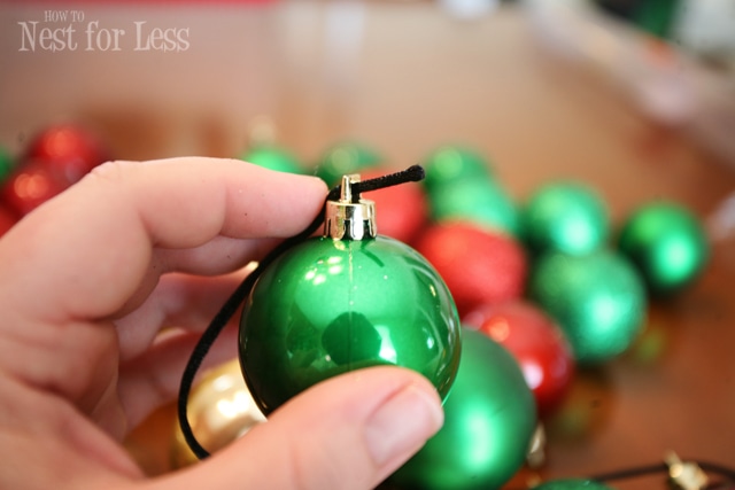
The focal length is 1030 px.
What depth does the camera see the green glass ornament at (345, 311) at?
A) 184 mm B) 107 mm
A
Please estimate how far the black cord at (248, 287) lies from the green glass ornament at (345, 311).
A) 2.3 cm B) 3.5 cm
B
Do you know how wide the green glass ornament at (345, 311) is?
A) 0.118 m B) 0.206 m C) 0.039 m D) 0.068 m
C
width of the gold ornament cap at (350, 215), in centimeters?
1.0 cm
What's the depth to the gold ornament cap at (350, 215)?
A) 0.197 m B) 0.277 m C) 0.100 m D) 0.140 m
A
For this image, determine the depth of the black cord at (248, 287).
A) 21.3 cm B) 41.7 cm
A
